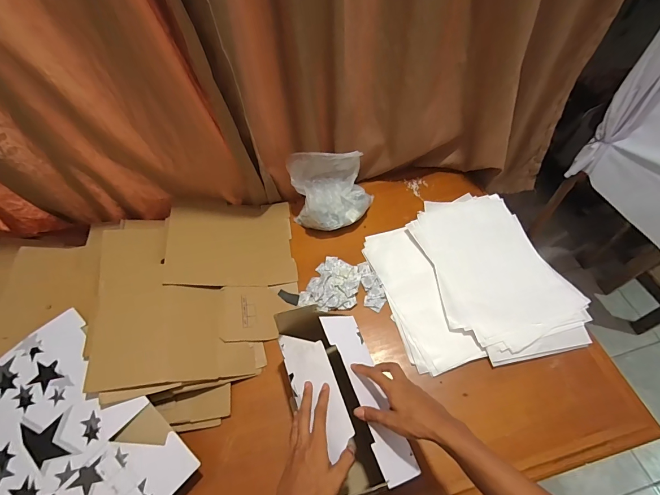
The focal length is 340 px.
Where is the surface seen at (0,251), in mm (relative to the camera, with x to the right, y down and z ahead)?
(-823, 11, 849)

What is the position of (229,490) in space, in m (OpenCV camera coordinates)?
(-0.190, 0.457, 0.639)

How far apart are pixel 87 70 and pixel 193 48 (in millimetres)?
183

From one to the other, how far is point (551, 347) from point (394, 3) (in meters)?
0.744

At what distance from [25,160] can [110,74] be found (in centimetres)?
30.7

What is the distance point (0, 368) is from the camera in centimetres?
66.0

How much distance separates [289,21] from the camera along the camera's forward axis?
0.611 m

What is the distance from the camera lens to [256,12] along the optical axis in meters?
0.594

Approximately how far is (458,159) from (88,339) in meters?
0.993

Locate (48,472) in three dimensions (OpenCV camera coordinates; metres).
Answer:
(-0.481, 0.384, 0.581)

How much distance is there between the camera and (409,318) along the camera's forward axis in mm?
783

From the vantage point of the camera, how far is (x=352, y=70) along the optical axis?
72.8 cm

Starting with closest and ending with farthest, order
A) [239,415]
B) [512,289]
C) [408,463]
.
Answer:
[408,463]
[239,415]
[512,289]

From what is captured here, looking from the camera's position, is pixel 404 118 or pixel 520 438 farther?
pixel 404 118

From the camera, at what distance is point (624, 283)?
1.498 m

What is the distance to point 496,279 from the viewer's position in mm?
798

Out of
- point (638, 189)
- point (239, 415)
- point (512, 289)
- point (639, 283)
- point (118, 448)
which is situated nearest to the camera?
point (118, 448)

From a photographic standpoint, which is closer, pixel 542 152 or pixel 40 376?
pixel 40 376

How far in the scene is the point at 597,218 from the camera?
5.488ft

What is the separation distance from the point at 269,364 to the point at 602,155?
1043 millimetres

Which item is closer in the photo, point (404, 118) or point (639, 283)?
point (404, 118)

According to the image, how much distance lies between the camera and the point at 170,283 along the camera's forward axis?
771 mm

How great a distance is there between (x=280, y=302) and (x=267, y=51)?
538 millimetres
